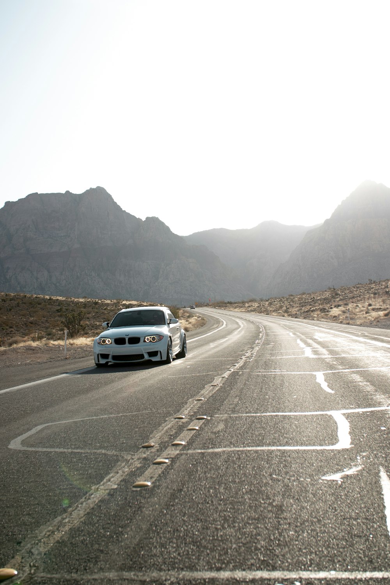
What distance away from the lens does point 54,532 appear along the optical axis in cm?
232

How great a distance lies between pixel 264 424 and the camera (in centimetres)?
456

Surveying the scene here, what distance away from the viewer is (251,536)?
2.21 m

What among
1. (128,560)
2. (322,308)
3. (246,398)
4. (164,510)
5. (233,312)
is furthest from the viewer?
(233,312)

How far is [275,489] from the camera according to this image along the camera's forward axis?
111 inches

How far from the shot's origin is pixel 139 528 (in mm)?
2330

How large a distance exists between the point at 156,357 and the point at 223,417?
5927mm

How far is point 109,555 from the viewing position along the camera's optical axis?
6.85ft

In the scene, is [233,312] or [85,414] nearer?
[85,414]

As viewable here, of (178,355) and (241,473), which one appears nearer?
(241,473)

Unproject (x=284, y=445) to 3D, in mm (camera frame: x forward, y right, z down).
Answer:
(3773, 784, 1350)

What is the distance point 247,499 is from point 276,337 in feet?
57.7

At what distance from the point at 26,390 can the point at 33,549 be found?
19.2ft

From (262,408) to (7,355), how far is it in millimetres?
13029

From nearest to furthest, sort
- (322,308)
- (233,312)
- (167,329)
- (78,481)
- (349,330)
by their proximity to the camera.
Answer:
(78,481) → (167,329) → (349,330) → (322,308) → (233,312)

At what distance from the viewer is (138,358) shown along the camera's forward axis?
10508mm

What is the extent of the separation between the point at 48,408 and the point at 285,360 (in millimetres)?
6354

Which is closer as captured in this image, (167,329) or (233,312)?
(167,329)

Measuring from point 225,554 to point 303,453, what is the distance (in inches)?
64.9

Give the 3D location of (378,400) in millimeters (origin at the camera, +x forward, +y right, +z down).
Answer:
(5578, 2382, 1408)

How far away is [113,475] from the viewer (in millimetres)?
3146

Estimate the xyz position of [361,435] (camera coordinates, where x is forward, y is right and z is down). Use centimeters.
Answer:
(400, 155, 133)

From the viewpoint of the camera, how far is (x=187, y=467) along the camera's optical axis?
325 cm
